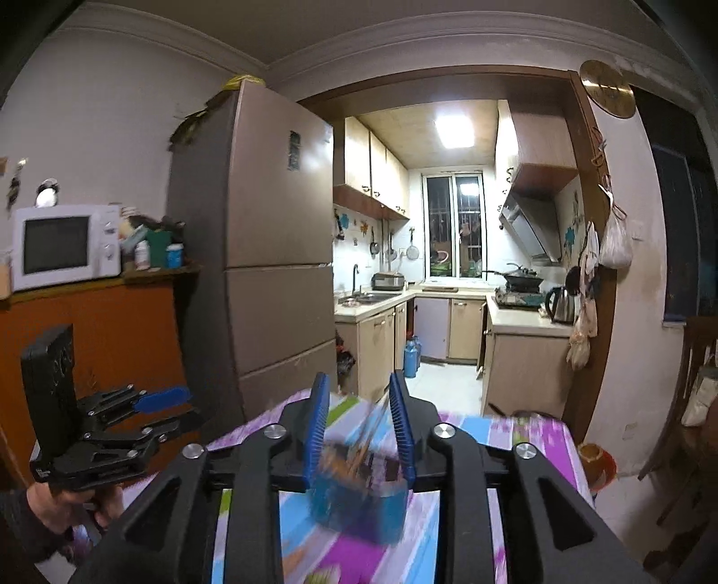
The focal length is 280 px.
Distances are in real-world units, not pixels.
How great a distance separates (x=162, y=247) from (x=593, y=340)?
1828 mm

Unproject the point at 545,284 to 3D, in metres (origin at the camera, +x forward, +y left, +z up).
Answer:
(1.911, -1.553, 0.180)

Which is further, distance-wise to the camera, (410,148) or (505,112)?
(410,148)

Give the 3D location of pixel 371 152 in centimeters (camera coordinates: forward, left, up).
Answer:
(213.5, -11.8, 133.1)

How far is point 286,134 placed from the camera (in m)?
0.899

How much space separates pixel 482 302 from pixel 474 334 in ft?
1.145

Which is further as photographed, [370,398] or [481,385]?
[481,385]

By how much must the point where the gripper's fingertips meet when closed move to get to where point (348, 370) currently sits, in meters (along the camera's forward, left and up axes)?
(1.591, 0.062, -0.371)

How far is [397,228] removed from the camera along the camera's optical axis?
338.0cm

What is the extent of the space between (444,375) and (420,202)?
2092 mm

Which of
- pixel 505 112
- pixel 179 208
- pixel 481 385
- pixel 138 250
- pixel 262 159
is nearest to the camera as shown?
pixel 138 250

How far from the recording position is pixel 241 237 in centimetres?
80.5

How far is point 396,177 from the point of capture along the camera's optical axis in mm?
2783

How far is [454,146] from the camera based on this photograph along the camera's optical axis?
2.400 metres

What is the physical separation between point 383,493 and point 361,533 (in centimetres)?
10.8

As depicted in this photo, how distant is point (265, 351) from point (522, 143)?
1621 mm

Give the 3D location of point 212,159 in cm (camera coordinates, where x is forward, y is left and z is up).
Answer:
(79.4, 52.5, 53.0)

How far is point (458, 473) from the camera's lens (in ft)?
0.196

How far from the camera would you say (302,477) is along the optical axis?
6.4 cm

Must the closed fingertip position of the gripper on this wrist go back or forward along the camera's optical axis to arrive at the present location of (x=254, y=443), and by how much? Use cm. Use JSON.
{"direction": "back", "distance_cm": 5.7}

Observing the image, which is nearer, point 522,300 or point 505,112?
point 505,112

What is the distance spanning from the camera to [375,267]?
3325 millimetres

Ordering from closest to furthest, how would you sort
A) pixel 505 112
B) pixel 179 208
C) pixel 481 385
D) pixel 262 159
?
pixel 262 159, pixel 179 208, pixel 505 112, pixel 481 385

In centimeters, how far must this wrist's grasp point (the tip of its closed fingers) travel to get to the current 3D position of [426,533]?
35.8

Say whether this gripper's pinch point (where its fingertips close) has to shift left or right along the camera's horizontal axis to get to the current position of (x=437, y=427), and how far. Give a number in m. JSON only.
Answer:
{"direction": "right", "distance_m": 0.024}

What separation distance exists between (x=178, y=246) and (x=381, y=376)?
173.5cm

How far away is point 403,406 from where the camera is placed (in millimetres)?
99
